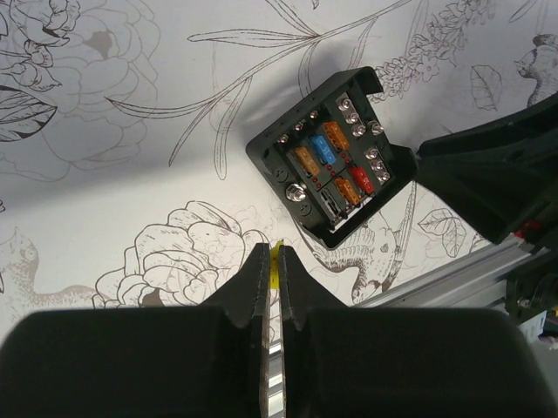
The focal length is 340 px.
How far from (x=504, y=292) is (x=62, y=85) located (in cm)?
44.1

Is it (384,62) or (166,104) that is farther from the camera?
(384,62)

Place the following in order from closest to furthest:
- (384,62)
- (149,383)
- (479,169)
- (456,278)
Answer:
(149,383) < (479,169) < (384,62) < (456,278)

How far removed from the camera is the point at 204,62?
19.7 cm

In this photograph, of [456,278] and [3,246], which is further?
[456,278]

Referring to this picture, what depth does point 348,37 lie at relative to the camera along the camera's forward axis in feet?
0.74

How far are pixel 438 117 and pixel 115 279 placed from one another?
0.27 meters

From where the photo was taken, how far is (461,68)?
269 millimetres

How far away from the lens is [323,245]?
225 mm

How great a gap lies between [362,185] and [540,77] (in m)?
0.23

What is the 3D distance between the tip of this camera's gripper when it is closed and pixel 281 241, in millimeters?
97

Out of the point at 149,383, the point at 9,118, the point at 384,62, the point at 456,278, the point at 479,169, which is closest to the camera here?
the point at 149,383

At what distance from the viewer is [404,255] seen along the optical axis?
0.984 feet

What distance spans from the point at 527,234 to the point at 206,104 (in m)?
0.21

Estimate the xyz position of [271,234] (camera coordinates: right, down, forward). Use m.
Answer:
(-0.006, 0.017, 0.244)

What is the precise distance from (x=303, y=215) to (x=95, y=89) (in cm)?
14.3

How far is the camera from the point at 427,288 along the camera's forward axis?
0.32m

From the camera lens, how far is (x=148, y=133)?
0.20m

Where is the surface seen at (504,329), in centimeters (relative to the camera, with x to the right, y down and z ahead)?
(2.2, 1.2, 3.3)

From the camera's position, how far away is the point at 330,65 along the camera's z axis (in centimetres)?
22.7

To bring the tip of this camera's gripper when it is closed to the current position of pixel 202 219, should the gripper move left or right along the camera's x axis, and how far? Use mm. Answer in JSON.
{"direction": "left", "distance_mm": 43}

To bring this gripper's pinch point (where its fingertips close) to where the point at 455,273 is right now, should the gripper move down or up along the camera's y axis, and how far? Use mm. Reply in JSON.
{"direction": "down", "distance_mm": 45}

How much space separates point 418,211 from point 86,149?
252mm

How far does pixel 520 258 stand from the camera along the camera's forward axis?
36.5cm

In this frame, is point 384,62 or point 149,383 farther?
point 384,62

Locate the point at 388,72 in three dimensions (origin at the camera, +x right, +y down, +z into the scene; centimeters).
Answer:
(7.9, -9.9, 24.5)

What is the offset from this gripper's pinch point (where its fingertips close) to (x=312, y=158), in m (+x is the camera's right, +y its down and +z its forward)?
(0.027, -0.050, 0.061)
